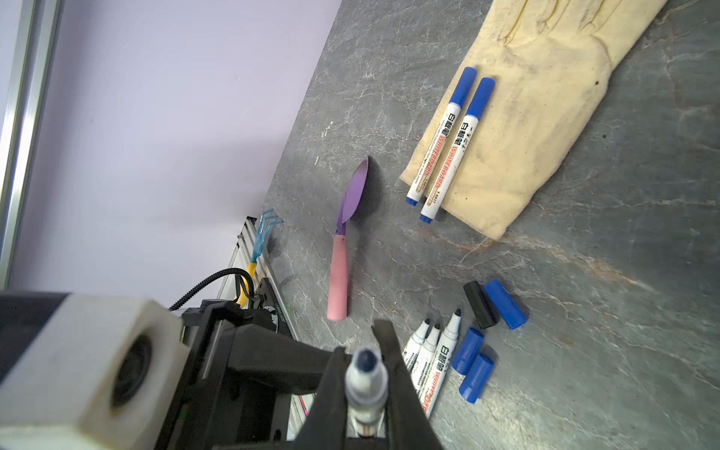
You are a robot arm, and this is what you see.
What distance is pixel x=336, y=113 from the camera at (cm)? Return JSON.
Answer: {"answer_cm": 45.0}
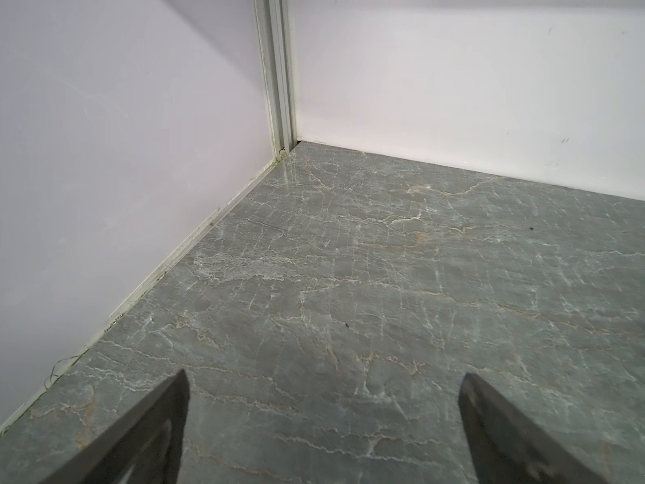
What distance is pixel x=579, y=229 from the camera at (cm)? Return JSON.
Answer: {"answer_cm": 29.6}
